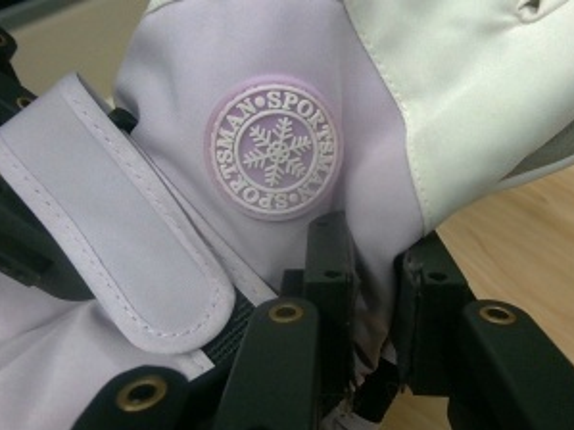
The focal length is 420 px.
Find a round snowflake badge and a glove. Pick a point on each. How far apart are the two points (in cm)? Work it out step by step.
Round snowflake badge: at (273, 143), depth ≈ 8.0 cm
Glove: at (369, 110), depth ≈ 8.0 cm
Gap in the image plane ≈ 1.9 cm
Depth gap = 8.0 - 8.0 = 0.0 cm
Total distance = √(gap in the image plane² + depth gap²) = √(1.9² + 0.0²) = 1.9 cm
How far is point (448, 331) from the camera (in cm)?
7.5
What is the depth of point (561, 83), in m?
0.076
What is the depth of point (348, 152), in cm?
8.4
